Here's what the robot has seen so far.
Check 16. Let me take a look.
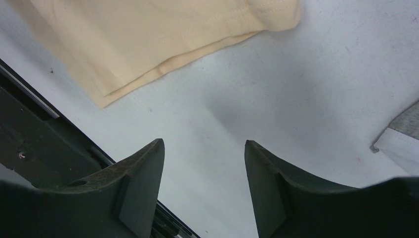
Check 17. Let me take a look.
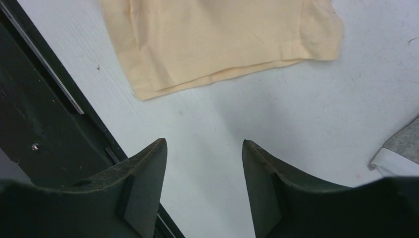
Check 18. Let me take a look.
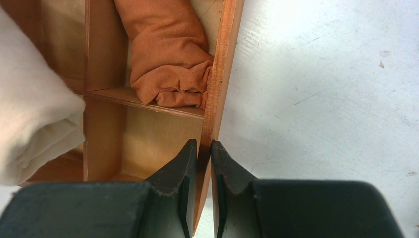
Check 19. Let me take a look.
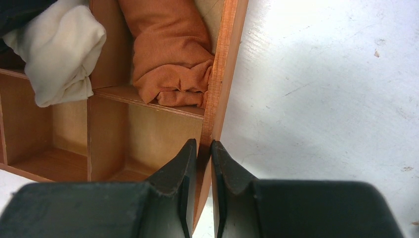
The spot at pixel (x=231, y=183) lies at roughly 75 mm from the camera.
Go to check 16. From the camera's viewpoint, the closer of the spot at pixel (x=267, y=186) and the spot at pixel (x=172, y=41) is the spot at pixel (x=267, y=186).
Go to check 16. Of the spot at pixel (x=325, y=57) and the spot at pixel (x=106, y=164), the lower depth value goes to the spot at pixel (x=325, y=57).
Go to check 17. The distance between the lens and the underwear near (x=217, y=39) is 211 mm.
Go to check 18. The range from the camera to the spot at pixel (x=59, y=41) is 185 mm.
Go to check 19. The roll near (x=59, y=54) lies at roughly 127 mm from the camera.
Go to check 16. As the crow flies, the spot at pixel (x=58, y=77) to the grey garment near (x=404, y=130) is 315 mm.
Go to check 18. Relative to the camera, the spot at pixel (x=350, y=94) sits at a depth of 155 mm.
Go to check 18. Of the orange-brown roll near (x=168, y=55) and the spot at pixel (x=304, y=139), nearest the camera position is the orange-brown roll near (x=168, y=55).
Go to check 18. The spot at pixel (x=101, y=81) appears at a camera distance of 151 mm.
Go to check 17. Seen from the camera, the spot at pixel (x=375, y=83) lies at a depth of 199 mm.
